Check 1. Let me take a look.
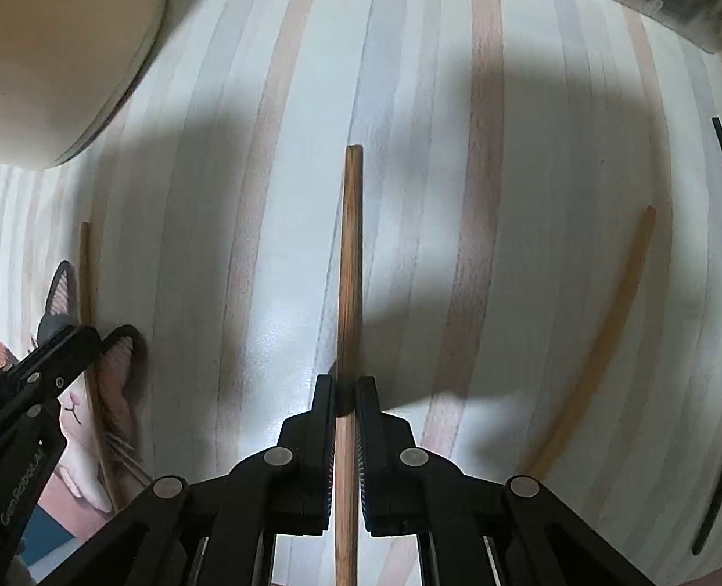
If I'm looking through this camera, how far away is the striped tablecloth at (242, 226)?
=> About 0.116 m.
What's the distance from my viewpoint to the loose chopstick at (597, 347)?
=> About 0.101 m.
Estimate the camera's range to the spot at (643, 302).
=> About 0.095 m.
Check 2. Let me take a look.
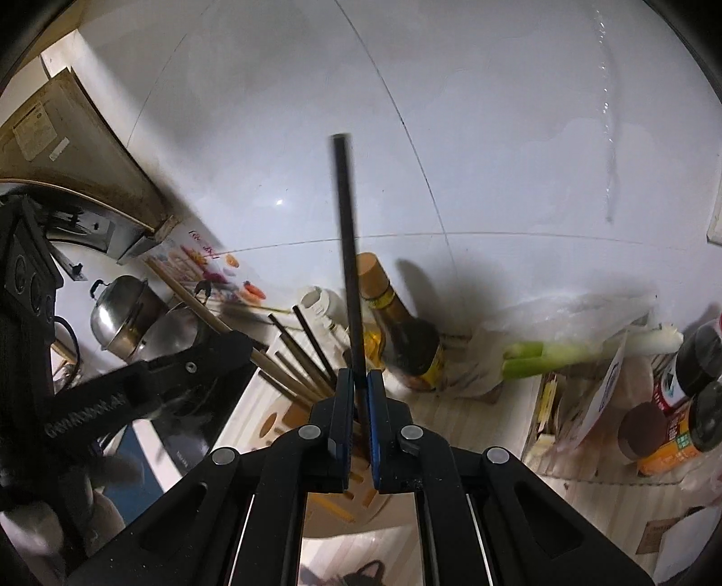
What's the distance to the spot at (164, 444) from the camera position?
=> About 0.532 m.
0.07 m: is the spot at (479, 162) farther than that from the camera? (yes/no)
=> Yes.
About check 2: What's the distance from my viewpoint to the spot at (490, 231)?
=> About 0.211 m.
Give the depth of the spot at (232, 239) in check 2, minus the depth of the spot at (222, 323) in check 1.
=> 0.258 m.
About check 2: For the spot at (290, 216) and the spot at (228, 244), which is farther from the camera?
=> The spot at (228, 244).
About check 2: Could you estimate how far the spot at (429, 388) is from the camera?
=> About 0.359 m.
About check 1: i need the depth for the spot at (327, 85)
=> About 0.107 m.
